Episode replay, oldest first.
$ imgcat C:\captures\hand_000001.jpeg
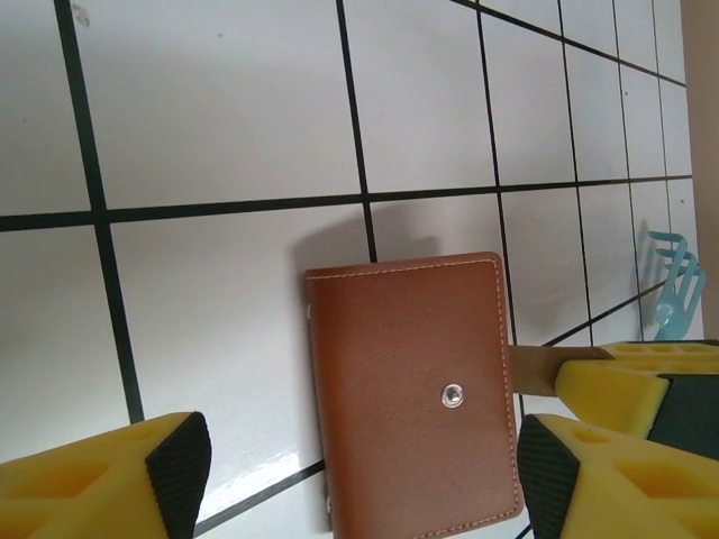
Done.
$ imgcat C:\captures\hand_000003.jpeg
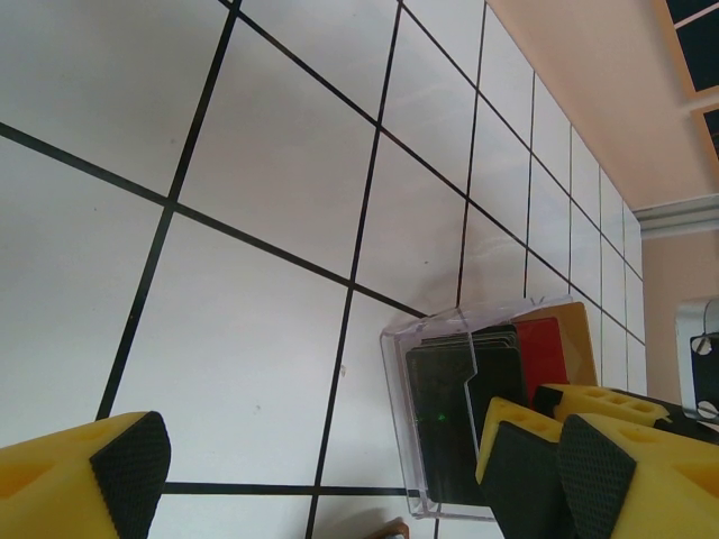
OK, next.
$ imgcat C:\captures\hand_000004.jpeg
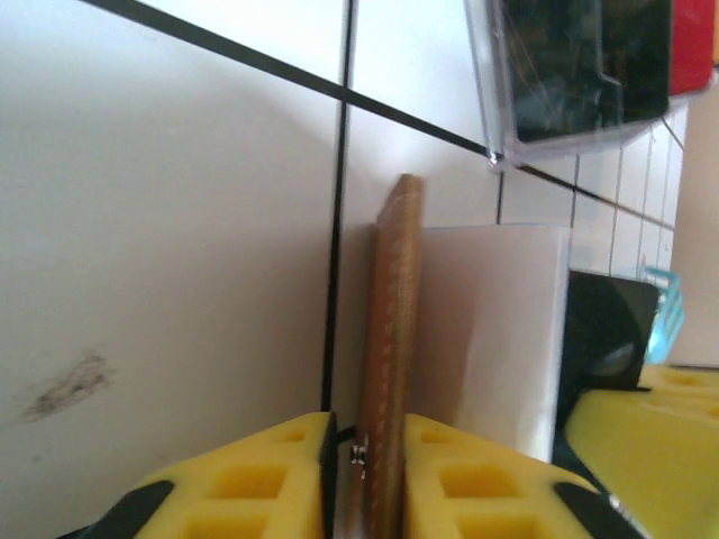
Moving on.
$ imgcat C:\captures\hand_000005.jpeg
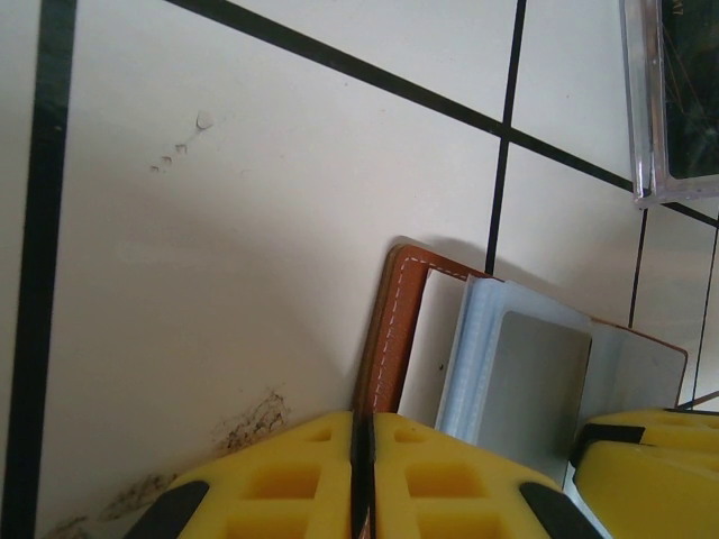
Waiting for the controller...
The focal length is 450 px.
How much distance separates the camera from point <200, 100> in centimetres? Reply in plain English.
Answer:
The distance from the camera to point <200, 100> comes out to 7.1 centimeters.
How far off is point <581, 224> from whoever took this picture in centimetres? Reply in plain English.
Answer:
The camera is separated from point <581, 224> by 14.9 centimeters.
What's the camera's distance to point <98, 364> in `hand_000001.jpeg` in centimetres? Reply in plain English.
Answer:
Along the camera's viewing axis, point <98, 364> in `hand_000001.jpeg` is 12.3 centimeters out.
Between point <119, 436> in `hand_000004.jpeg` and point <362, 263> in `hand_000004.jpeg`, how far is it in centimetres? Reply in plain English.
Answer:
The 3D distance between point <362, 263> in `hand_000004.jpeg` and point <119, 436> in `hand_000004.jpeg` comes to 7.7 centimeters.
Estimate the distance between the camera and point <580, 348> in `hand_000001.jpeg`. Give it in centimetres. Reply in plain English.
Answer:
Seen from the camera, point <580, 348> in `hand_000001.jpeg` lies at a depth of 18.4 centimeters.
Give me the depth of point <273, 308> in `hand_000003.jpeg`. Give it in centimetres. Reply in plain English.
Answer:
Seen from the camera, point <273, 308> in `hand_000003.jpeg` lies at a depth of 19.9 centimeters.
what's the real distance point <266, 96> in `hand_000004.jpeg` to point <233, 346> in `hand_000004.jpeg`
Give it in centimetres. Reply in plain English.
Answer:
The real-world distance between point <266, 96> in `hand_000004.jpeg` and point <233, 346> in `hand_000004.jpeg` is approximately 6.0 centimeters.
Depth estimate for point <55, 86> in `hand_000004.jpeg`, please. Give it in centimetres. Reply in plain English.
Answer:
From the lens, point <55, 86> in `hand_000004.jpeg` is about 7.4 centimeters away.
